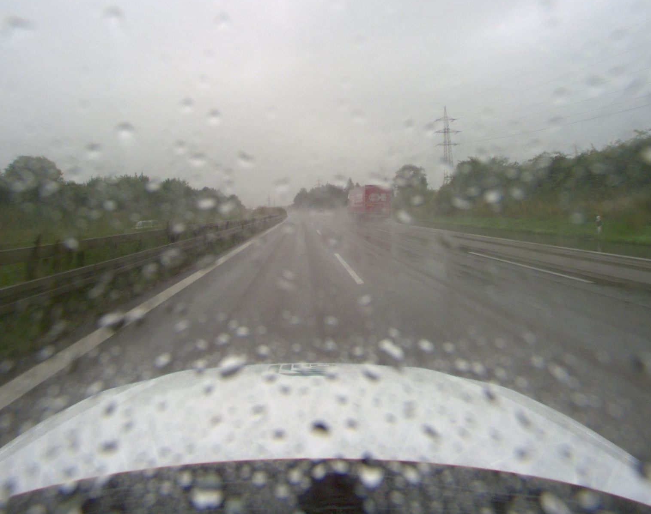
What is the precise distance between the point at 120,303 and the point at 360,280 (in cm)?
480

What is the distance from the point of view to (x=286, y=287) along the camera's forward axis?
844 centimetres

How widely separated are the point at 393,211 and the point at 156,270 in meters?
34.8

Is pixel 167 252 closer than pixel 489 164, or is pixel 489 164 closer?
pixel 167 252

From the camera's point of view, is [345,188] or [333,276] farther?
[345,188]

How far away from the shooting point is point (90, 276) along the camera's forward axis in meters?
6.88

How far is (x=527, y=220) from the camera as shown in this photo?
100 feet

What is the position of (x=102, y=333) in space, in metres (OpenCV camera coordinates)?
(-2.93, 0.97, 5.37)

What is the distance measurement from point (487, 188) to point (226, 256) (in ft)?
123

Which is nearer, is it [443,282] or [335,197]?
[443,282]

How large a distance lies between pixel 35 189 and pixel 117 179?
2585 cm

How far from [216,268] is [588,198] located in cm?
2551

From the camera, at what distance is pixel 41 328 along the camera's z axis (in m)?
4.87

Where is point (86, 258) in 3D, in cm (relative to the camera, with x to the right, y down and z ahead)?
(-434, 1, 728)

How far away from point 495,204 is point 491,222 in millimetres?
5049

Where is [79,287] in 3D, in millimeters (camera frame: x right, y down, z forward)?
(-3853, 456, 6298)

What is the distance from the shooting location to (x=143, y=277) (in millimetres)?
8809

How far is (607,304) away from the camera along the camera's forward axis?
6.87 metres

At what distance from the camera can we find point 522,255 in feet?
45.6

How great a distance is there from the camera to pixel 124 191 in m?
69.8

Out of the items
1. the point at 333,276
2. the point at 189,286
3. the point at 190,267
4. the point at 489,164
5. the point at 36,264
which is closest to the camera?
the point at 36,264

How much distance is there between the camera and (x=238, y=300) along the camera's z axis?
7.22m

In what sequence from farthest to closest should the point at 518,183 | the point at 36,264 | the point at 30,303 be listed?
1. the point at 518,183
2. the point at 36,264
3. the point at 30,303
